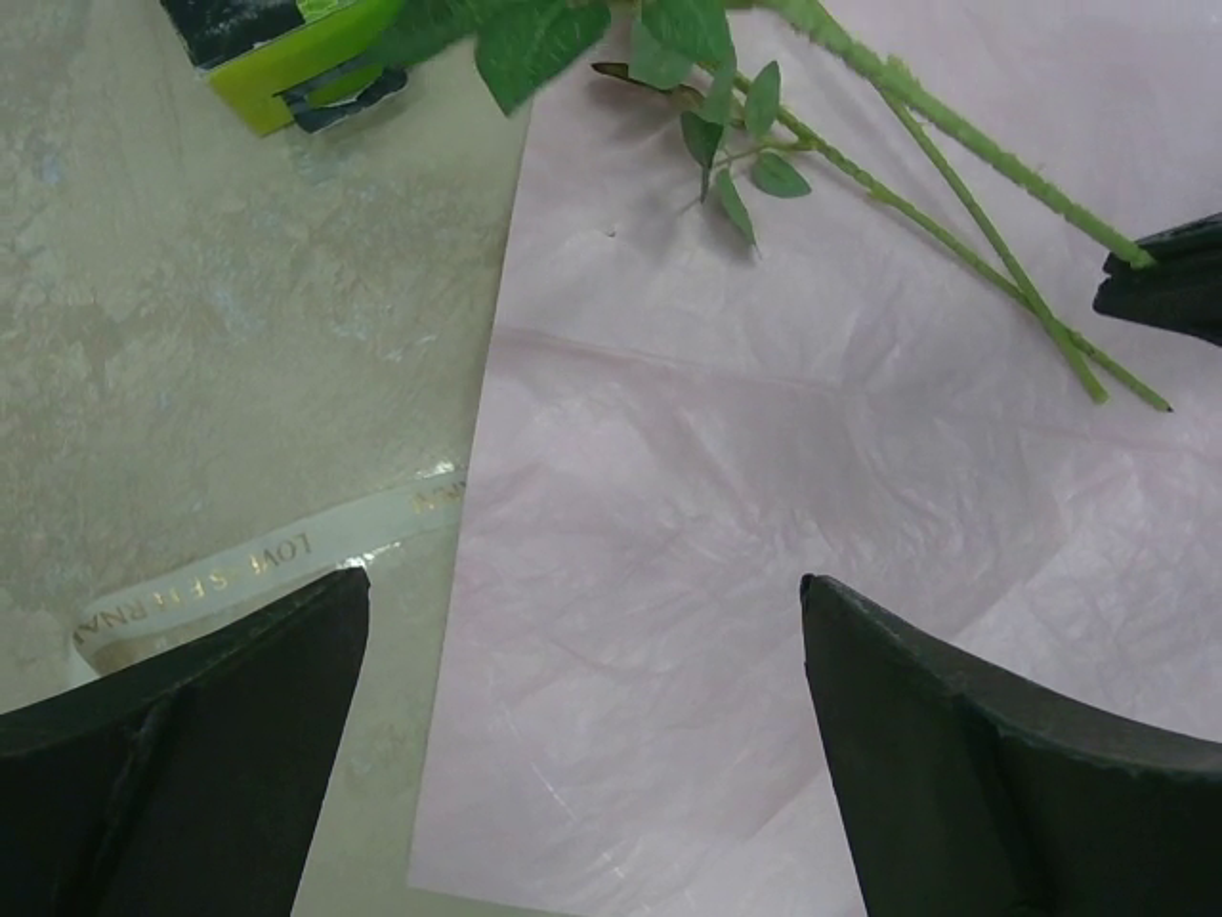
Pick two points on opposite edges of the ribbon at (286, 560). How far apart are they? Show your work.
Real size ≈ 19.0 cm
Endpoints: (75, 643), (463, 492)
Apparent size = sqrt((463 - 75)^2 + (643 - 492)^2) = 416 px
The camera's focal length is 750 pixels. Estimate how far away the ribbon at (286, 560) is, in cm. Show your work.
Depth = focal length * real size / apparent size = 750 * 19.0 / 416 = 34.3 cm
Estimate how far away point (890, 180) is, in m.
0.364
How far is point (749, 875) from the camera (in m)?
0.356
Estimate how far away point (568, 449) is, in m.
0.351
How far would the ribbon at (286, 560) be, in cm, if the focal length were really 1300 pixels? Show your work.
Depth = focal length * real size / apparent size = 1300 * 19.0 / 416 = 59.4 cm
